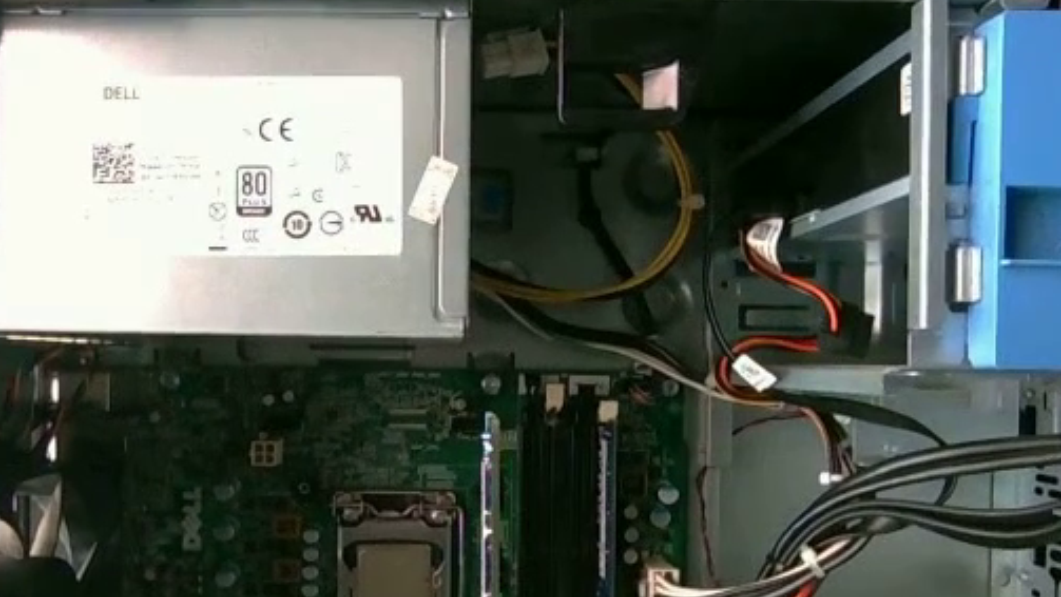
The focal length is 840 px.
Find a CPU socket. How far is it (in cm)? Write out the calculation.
Pixel: (395, 536)
Edges: (338, 572), (450, 572)
Apparent span = 450 − 338 = 112 px
True span ≈ 4.5 cm
Depth = focal length × true span ÷ apparent span = 840 × 4.5 ÷ 112 = 33.8 cm
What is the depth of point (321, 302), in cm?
20.0
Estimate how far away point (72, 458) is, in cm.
27.9
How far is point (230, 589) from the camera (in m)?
0.344
